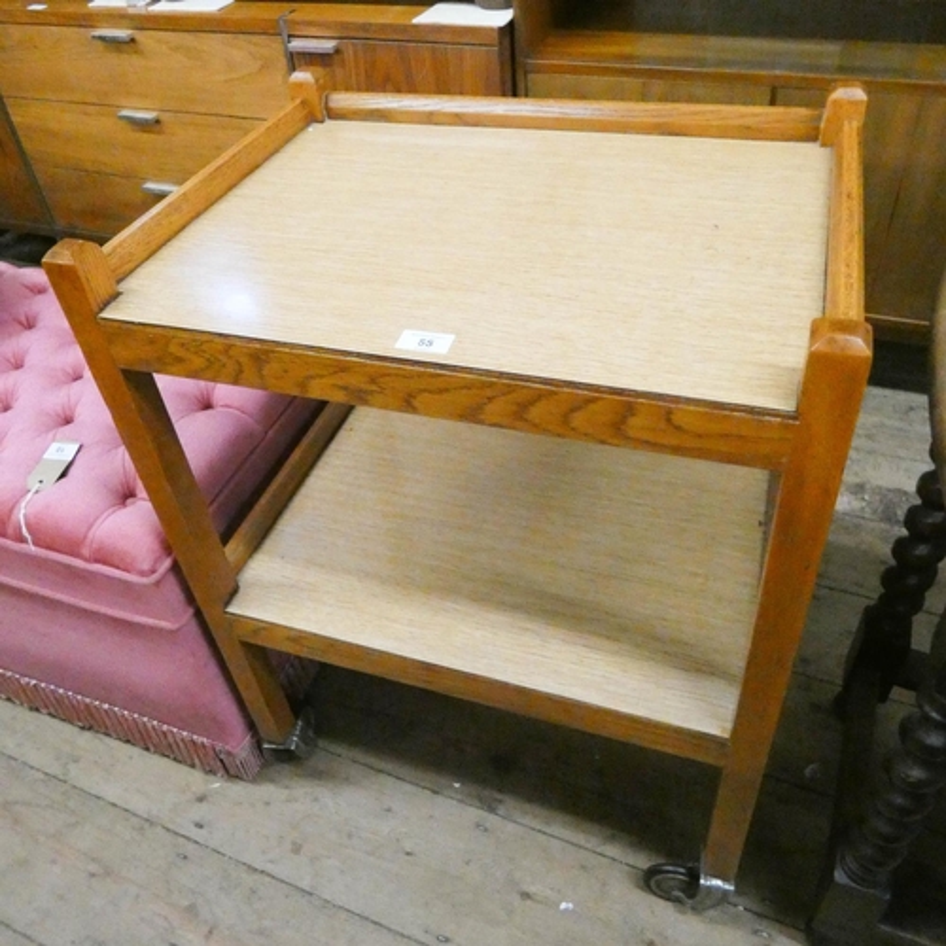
Looking at this photo, is the drawer front located at (123, 139) or the wooden trolley leg located at (782, 602) farther from where the picture was taken?
the drawer front
What's the physical length of the trolley lower shelf located at (521, 576)?
1.7 feet
teleop here, will the wooden trolley leg located at (782, 602) fit between the pads at 0.06 feet open?
no
In this picture, how far from the camera is the trolley lower shelf located at (521, 576)?
4.5 feet
How far is the white paper price tag located at (424, 341) from where the picture was taken?
3.5 feet
Report the point-to-point distance between the drawer front located at (123, 139) and the white paper price tag located at (424, 341).
5.1 feet
